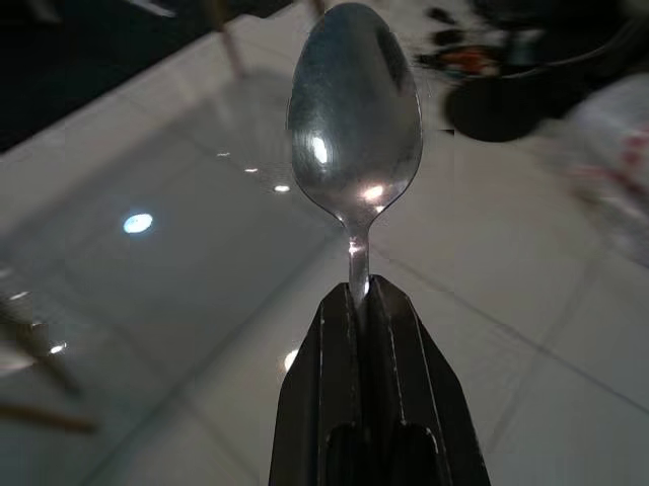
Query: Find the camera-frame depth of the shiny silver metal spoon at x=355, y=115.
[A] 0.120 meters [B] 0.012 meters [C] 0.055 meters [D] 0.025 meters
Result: A
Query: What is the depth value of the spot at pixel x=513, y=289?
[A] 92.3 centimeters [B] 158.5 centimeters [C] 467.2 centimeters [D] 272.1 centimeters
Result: A
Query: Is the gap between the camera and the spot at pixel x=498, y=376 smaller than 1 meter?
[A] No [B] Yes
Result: B
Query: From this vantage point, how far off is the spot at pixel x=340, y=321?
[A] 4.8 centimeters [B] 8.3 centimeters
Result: B
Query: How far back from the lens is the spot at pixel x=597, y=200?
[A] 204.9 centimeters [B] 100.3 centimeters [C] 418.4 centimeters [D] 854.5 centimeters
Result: B
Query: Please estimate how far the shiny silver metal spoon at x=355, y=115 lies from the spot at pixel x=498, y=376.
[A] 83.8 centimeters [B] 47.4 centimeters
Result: A
